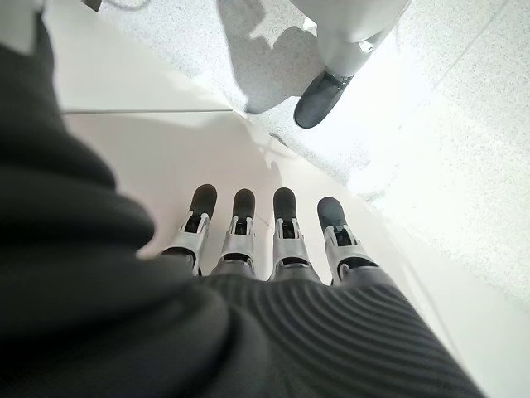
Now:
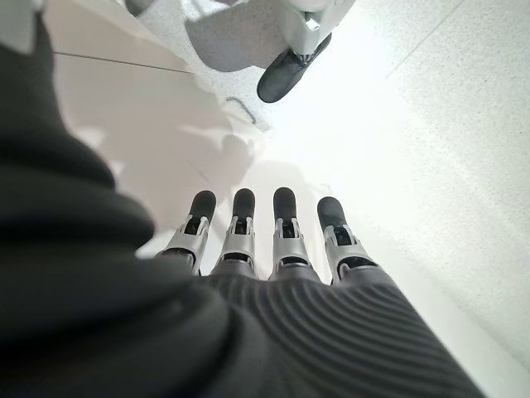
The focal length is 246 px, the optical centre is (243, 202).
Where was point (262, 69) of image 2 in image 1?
[300, 96]
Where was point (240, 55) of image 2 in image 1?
[275, 86]
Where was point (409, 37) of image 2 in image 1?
[456, 43]
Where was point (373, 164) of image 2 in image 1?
[433, 180]
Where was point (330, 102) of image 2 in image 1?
[374, 119]
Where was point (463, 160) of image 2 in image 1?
out of view
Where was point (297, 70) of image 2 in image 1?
[336, 91]
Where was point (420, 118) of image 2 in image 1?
[482, 126]
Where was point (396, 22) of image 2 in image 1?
[439, 30]
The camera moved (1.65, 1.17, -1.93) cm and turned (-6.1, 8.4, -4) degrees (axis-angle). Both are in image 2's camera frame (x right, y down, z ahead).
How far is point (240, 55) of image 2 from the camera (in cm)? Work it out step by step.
In image 1: (275, 86)
Lens distortion: small
Corrected for the turn = (275, 86) rotated by (6.1, -8.4, 4) degrees = (249, 55)
Parallax in x = 249 - 240 = 9 px, too small to triangulate
Estimated depth ≈ 52.3 cm
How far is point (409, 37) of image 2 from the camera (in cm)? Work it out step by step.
In image 1: (456, 43)
Lens distortion: too large to triangulate
Estimated depth ≈ 48.4 cm
